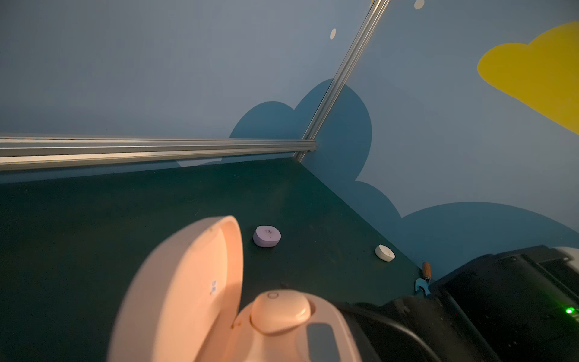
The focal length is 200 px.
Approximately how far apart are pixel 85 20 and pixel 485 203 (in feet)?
3.122

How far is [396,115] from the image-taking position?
0.683 m

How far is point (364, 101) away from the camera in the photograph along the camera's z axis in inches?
28.54

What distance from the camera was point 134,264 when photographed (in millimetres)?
287

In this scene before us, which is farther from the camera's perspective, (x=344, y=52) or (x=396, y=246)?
(x=396, y=246)

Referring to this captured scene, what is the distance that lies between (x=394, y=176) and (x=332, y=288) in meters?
0.488

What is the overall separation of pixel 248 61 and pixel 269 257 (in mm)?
396

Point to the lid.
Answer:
(188, 282)

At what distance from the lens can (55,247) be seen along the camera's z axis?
0.258 m

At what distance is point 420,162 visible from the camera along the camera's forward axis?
0.677m

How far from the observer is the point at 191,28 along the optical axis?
33.5 cm

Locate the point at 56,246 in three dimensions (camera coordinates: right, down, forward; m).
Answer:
(-0.291, 0.053, 0.258)

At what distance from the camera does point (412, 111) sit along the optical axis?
2.156ft

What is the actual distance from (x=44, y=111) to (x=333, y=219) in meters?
0.635

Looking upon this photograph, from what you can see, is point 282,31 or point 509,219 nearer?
point 282,31

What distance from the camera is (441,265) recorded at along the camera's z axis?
712 mm

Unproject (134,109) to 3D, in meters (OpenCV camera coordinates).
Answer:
(-0.260, -0.147, 0.350)

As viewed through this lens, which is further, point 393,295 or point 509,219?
point 509,219
